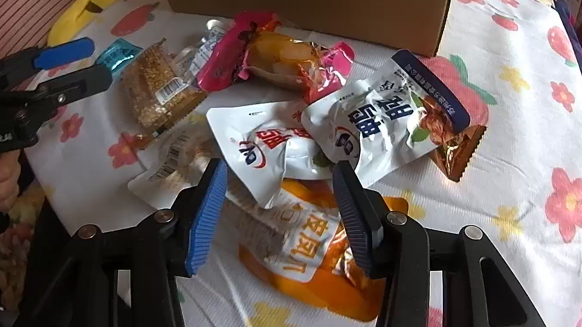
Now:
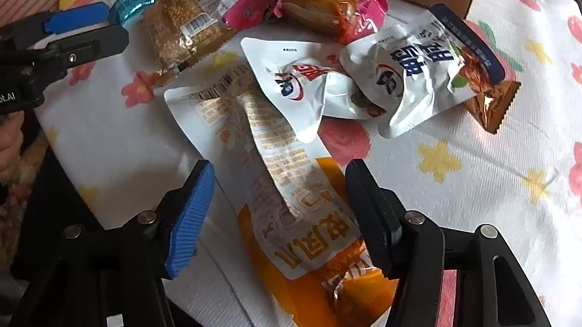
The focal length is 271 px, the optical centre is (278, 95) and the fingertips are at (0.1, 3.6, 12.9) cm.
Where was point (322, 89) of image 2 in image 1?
[282, 156]
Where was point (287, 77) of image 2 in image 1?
[250, 145]
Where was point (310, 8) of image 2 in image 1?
[273, 69]
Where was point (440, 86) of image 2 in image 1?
[399, 142]
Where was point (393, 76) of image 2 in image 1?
[350, 138]
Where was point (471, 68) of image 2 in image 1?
[434, 118]
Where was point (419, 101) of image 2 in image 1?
[378, 159]
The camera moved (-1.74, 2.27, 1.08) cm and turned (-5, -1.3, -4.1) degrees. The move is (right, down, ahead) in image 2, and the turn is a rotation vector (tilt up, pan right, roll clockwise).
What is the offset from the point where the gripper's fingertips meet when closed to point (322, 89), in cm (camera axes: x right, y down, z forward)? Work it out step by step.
In image 1: (282, 156)
Lens distortion: small
With the camera's turn undone = (282, 156) rotated by (5, 1.3, 4.1) degrees = (285, 132)
Disparity in y = 132 - 89 = 43 px
Pixels from centre = 132 - 95 = 37 px
Depth = (focal length · move down - pixels from centre · move ahead) / disparity = (271 · 2.27 - 37 · 1.08) / 43 = (615.17 - 39.96) / 43 = 575.21 / 43 = 13.4 cm
Right of the camera = (x - centre x) · depth / focal length = (322 - 278) · 13.4 / 271 = 2.2 cm
Down from the camera = (y - centre y) · depth / focal length = (89 - 95) · 13.4 / 271 = -0.3 cm
From the fingertips = (right, down, depth) - fingertips = (2.2, -0.3, 13.4) - (0.1, 3.6, 12.9) = (2.1, -3.9, 0.5) cm
Would closing now pinch that exact spot? no
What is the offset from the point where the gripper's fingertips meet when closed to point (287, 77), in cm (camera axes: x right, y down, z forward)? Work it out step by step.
In image 1: (250, 145)
Lens distortion: small
With the camera's turn undone = (250, 145) rotated by (5, 1.3, 4.1) degrees = (254, 119)
Disparity in y = 119 - 77 = 42 px
Pixels from centre = 119 - 95 = 24 px
Depth = (focal length · move down - pixels from centre · move ahead) / disparity = (271 · 2.27 - 24 · 1.08) / 42 = (615.17 - 25.92) / 42 = 589.25 / 42 = 14.0 cm
Right of the camera = (x - centre x) · depth / focal length = (287 - 278) · 14.0 / 271 = 0.5 cm
Down from the camera = (y - centre y) · depth / focal length = (77 - 95) · 14.0 / 271 = -0.9 cm
From the fingertips = (right, down, depth) - fingertips = (0.5, -0.9, 14.0) - (0.1, 3.6, 12.9) = (0.4, -4.5, 1.1) cm
Would closing now pinch that exact spot? no
